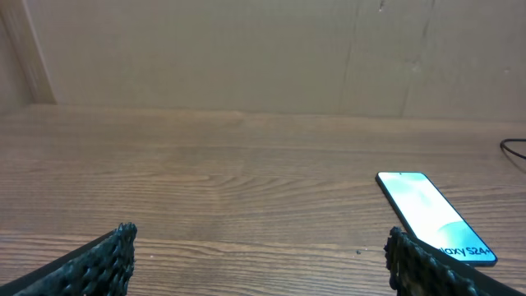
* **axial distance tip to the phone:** 7 in
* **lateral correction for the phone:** 8 in to the right
